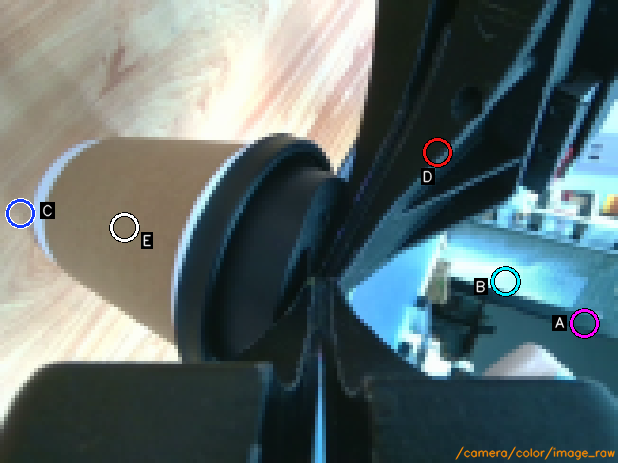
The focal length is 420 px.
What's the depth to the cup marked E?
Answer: 0.13 m
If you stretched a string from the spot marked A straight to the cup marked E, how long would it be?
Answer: 4.59 m
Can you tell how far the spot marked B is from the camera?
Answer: 4.11 m
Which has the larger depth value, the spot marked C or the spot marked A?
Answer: the spot marked A
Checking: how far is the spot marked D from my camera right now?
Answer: 0.12 m
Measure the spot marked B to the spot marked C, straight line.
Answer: 4.49 m
